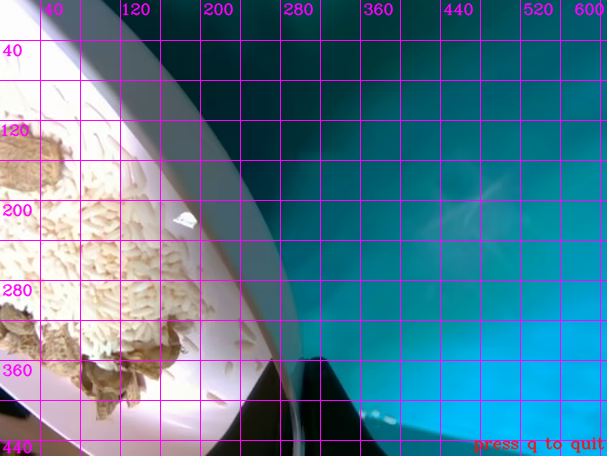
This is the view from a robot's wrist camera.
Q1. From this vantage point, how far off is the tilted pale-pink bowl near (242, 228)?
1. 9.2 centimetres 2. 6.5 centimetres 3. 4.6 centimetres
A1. 2. 6.5 centimetres

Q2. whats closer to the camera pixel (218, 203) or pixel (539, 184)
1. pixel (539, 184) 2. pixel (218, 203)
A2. 2. pixel (218, 203)

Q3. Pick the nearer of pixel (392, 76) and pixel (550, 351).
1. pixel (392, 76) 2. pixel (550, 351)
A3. 1. pixel (392, 76)

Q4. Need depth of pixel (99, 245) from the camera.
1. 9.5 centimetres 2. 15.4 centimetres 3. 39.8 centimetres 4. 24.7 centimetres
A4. 1. 9.5 centimetres

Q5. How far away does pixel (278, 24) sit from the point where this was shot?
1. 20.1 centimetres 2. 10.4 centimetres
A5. 2. 10.4 centimetres

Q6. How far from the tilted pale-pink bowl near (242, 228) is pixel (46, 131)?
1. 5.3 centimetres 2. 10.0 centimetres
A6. 1. 5.3 centimetres

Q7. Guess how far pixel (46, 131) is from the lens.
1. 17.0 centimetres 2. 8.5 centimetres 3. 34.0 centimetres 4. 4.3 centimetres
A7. 2. 8.5 centimetres

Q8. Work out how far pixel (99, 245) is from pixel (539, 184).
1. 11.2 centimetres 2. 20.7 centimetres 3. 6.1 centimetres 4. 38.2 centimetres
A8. 1. 11.2 centimetres

